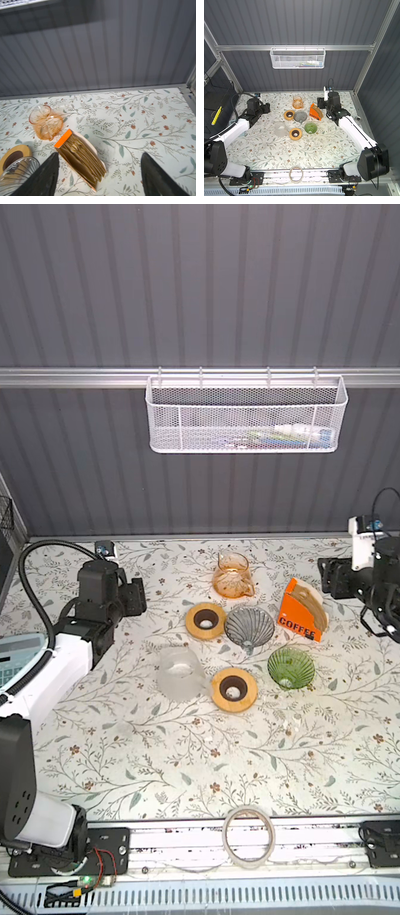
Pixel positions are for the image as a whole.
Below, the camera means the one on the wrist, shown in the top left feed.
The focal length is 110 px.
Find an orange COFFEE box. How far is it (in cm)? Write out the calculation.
Position in the image: (83, 157)
Opposite edges: (62, 135), (102, 178)
Span in pixels = sqrt((102 - 62)**2 + (178 - 135)**2) = 59 px
Real span ~ 15.5 cm
Distance from the camera = focal length * real span / span in pixels = 110 * 15.5 / 59 = 28.9 cm
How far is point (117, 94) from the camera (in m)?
0.50
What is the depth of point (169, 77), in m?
0.49
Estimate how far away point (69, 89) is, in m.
0.59
